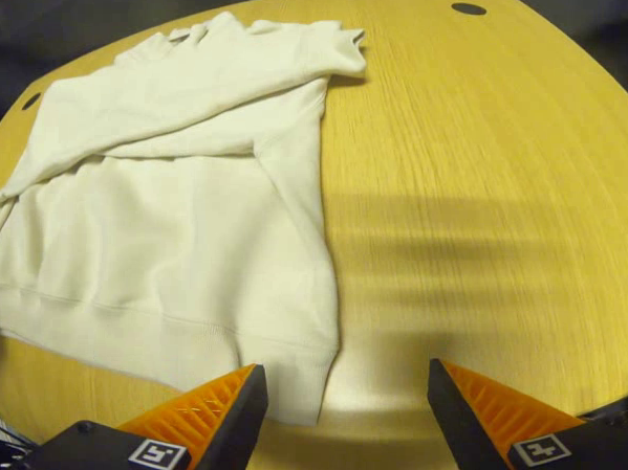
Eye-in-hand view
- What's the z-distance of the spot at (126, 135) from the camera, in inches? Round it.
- Approximately 11 in.
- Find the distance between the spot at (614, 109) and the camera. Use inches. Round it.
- Approximately 9 in.
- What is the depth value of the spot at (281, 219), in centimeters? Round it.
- Approximately 22 cm.
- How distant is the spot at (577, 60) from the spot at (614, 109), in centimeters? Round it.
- Approximately 12 cm.
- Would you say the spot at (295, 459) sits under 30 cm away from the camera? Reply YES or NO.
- YES.
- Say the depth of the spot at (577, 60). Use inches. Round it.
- Approximately 11 in.
